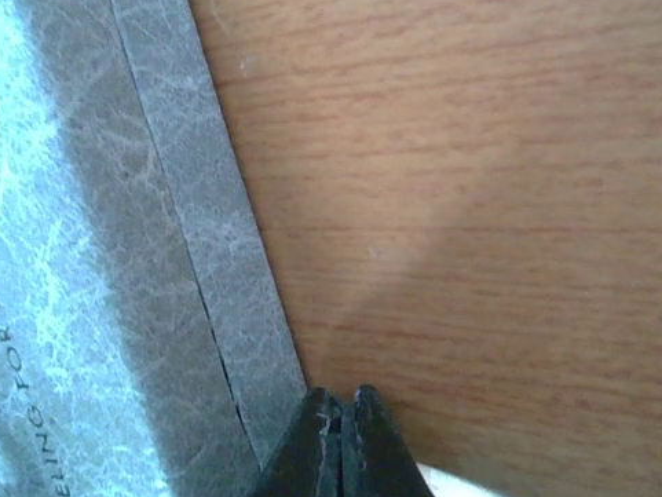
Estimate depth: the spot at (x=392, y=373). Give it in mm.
94 mm.
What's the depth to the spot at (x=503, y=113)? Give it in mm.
73 mm.
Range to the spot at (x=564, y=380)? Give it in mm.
78 mm.
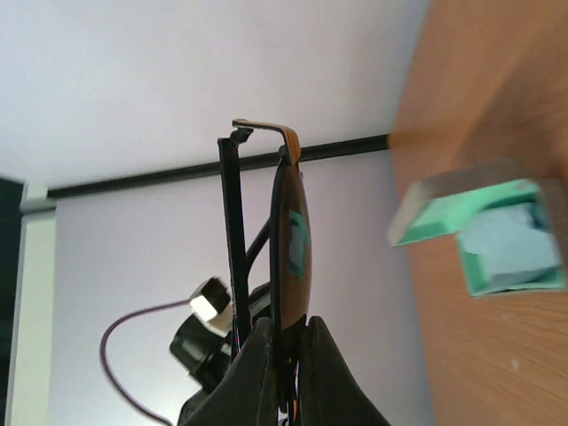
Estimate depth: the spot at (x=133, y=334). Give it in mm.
867 mm.
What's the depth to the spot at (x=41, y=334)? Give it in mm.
1047 mm.
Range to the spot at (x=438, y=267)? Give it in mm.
498 mm.
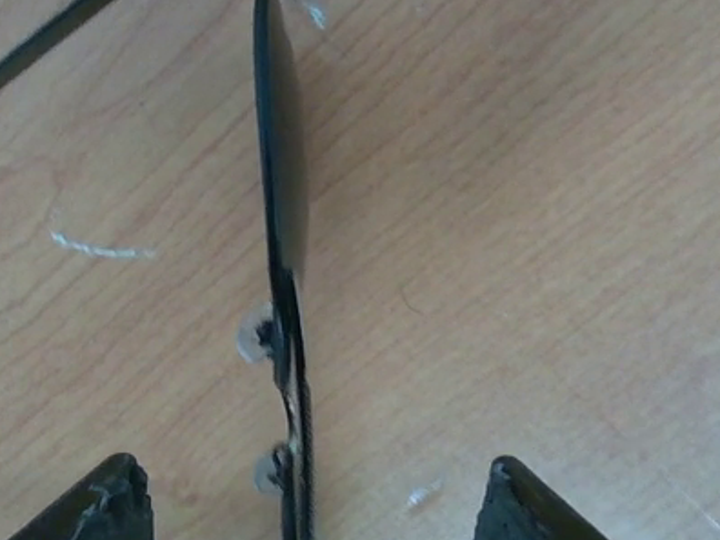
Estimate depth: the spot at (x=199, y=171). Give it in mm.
143 mm.
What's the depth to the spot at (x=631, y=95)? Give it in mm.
128 mm.
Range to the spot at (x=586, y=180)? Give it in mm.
133 mm.
